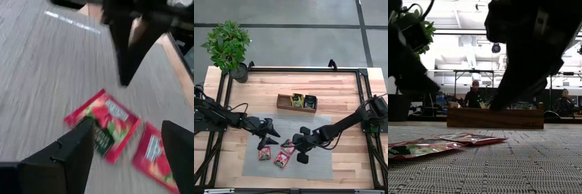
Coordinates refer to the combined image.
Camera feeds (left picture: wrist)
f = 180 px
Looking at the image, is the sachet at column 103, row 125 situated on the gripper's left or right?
left
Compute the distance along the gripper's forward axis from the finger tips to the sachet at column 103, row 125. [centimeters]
7.8 cm
